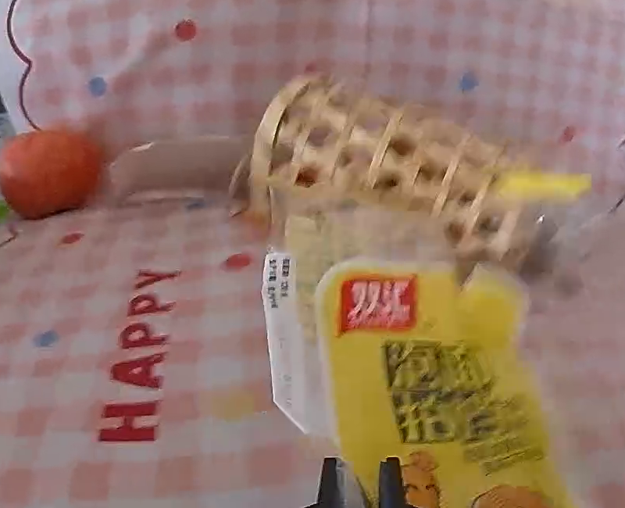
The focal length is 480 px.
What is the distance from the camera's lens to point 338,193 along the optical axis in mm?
215

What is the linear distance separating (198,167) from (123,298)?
0.421 feet

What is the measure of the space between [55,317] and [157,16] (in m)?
0.219

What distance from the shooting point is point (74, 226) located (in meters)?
0.300

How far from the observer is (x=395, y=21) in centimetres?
33.5

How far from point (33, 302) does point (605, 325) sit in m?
0.314

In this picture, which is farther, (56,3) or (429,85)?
(429,85)

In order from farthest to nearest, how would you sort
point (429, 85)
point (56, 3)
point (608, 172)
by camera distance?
point (608, 172)
point (429, 85)
point (56, 3)

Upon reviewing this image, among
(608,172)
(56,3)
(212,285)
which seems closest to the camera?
(212,285)

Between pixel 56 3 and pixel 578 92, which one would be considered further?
pixel 578 92

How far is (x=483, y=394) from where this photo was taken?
0.489ft

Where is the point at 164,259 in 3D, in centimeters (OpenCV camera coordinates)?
(-7.9, 0.1, 25.2)

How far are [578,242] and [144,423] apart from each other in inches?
12.29

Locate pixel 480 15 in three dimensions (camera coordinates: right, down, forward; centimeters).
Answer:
(12.6, -20.0, 34.0)

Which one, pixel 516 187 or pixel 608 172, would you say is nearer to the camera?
pixel 516 187

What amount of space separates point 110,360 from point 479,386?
143 millimetres

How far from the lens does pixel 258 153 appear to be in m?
0.230

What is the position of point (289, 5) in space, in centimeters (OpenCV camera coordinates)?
(-2.0, -17.9, 31.2)

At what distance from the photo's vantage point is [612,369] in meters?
0.201

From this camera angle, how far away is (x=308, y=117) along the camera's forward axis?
220 millimetres

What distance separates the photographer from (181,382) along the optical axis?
17.1cm

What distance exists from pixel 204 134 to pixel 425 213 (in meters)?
0.206

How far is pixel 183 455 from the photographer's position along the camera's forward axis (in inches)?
5.60
